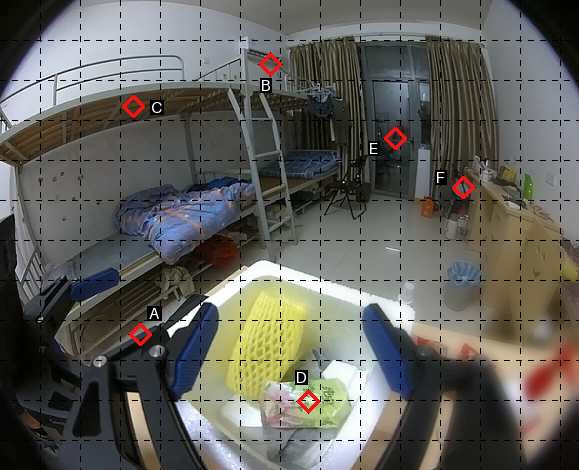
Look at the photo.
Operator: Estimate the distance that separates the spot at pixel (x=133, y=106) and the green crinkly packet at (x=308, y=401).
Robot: 1.88 meters.
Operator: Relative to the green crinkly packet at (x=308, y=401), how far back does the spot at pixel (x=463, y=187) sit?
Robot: 1.81 meters.
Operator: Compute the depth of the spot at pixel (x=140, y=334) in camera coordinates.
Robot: 0.10 meters.
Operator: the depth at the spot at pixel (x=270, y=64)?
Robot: 2.69 meters.
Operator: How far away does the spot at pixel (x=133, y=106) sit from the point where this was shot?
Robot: 1.07 meters.
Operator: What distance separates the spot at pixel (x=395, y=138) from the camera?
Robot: 2.90 meters.
